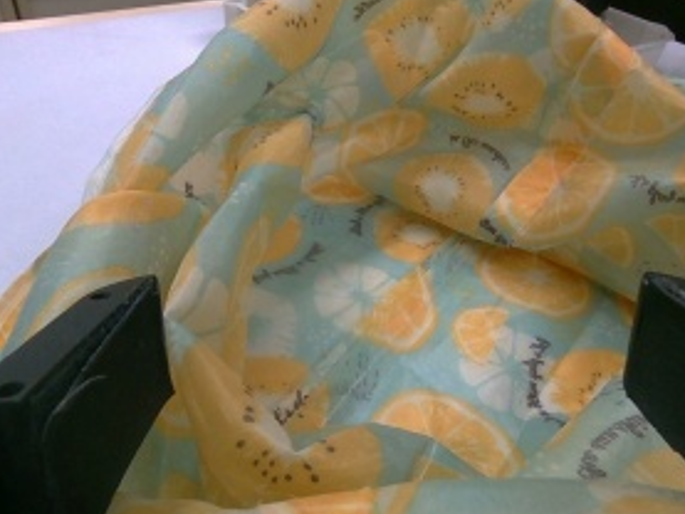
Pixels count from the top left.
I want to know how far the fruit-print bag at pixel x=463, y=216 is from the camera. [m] 0.235 m
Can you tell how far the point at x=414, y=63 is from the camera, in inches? 8.3 in
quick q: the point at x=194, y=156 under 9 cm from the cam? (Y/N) N
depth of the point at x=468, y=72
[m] 0.213 m
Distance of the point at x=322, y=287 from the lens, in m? 0.224 m
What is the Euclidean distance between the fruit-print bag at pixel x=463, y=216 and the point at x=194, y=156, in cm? 13.0 cm
